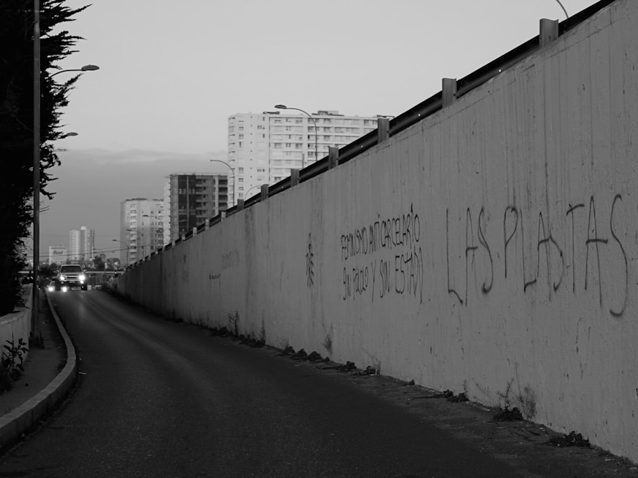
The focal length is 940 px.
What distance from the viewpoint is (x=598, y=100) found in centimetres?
802

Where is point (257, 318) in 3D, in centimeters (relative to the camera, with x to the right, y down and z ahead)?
(-159, 207, 2435)

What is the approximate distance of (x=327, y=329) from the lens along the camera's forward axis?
1804cm

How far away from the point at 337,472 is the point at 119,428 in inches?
133

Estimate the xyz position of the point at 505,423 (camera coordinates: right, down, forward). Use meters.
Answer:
(1.90, 1.89, 9.60)

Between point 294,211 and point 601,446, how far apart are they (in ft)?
44.1

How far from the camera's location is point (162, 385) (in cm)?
1436

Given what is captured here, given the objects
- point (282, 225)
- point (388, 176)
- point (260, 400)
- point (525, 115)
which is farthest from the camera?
point (282, 225)

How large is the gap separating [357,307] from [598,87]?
8.71 meters

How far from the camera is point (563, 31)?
378 inches

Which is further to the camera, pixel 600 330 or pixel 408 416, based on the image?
pixel 408 416

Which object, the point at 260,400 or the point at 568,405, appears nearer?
the point at 568,405

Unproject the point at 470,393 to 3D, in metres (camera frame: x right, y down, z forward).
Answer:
(1.82, 1.86, 11.30)

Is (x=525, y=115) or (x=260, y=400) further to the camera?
(x=260, y=400)

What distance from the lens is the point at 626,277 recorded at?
7520 millimetres

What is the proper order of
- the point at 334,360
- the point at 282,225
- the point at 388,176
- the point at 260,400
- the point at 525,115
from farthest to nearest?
the point at 282,225 > the point at 334,360 > the point at 388,176 > the point at 260,400 > the point at 525,115

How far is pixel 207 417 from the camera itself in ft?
35.4

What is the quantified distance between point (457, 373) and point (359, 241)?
4813 mm

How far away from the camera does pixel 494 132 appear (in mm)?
10473

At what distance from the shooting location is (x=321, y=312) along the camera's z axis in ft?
60.8

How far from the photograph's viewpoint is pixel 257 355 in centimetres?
2060

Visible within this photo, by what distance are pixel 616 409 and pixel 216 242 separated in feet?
81.1

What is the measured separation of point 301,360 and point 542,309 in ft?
33.1
